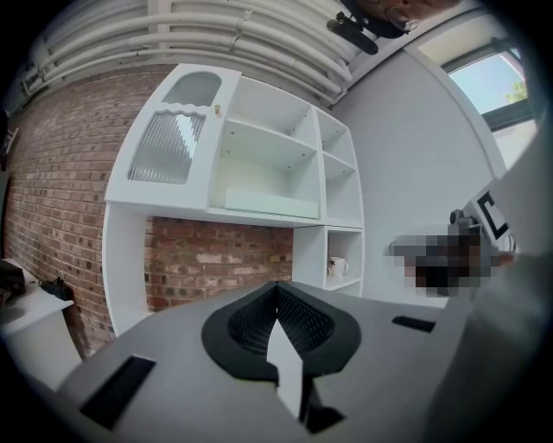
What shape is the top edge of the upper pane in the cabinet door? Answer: The top edge of the pane is a rounded arch.
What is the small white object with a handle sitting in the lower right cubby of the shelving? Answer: A mug
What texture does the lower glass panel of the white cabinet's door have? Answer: Ribbed, wavy lines
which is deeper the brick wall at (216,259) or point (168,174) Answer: brick wall at (216,259)
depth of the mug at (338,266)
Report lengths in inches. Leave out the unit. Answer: 23.6
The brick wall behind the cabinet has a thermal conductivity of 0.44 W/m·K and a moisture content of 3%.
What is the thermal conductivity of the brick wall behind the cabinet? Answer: 0.44 W/m·K
